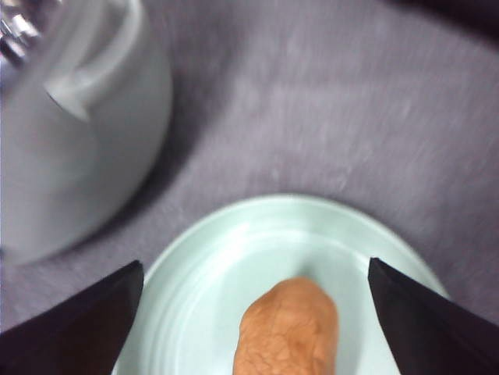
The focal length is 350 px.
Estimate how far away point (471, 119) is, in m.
0.25
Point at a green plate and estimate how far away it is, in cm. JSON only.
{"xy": [259, 242], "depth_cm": 24.2}
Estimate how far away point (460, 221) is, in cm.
22.8
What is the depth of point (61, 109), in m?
0.18
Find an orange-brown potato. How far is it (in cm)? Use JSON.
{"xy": [288, 330], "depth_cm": 17.2}
